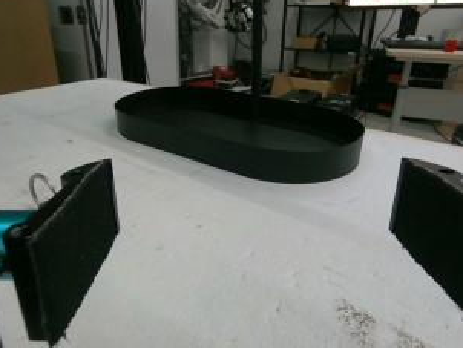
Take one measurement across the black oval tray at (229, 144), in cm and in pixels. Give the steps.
Real size ≈ 25.2 cm
Opposite edges: (117, 112), (360, 155)
Apparent size = √((360 - 117)² + (155 - 112)²) = 247 px
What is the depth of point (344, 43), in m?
2.716
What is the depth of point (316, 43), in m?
2.879
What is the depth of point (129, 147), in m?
0.350
